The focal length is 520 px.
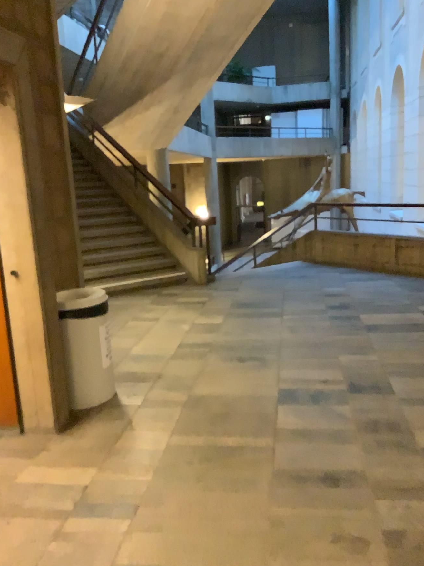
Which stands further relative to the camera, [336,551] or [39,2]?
[39,2]

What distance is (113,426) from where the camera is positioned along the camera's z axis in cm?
320

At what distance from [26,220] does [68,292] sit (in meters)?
0.71

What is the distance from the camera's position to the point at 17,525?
7.59 ft

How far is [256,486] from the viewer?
249 cm

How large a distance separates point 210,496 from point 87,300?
5.16 feet

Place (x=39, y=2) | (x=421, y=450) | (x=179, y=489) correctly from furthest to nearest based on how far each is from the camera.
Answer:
(x=39, y=2) > (x=421, y=450) > (x=179, y=489)

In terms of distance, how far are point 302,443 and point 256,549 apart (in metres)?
0.85

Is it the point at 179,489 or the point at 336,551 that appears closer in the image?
the point at 336,551

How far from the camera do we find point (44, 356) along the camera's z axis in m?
3.05

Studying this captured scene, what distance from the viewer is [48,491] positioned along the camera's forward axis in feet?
8.38

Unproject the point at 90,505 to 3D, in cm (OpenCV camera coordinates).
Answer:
(-56, 102, 242)

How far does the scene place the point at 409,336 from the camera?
4439mm

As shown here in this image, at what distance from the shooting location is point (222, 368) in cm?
401

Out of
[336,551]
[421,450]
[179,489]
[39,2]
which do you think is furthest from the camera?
[39,2]

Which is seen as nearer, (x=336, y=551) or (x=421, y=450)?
(x=336, y=551)

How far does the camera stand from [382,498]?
92.4 inches

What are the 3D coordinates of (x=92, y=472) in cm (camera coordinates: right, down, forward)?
(-61, 97, 270)

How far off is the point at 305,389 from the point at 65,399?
1561 mm

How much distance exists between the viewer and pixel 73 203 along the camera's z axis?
4.01 metres

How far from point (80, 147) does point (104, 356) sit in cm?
196

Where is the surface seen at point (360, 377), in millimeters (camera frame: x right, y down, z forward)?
(1040, 661, 3655)

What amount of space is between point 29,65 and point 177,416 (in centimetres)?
221
